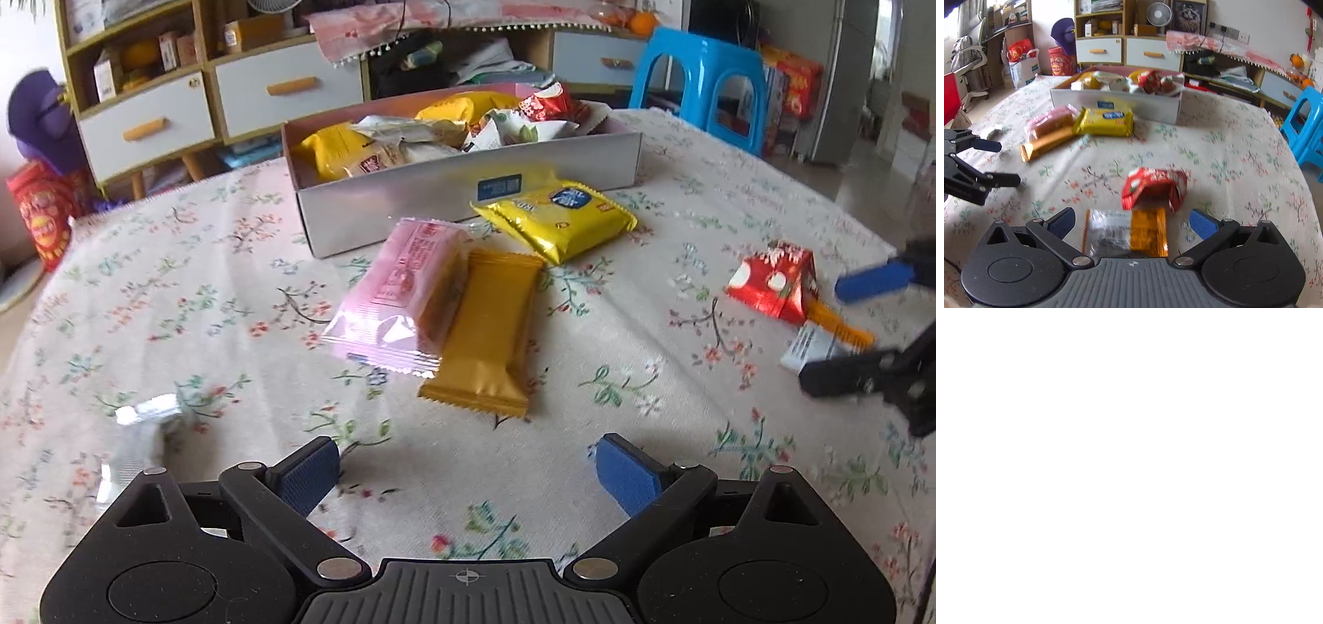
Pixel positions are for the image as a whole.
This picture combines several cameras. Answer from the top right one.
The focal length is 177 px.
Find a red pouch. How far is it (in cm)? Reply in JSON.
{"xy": [1153, 184], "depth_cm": 15.6}
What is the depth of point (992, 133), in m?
0.259
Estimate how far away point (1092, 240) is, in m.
0.139
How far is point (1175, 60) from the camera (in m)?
0.933
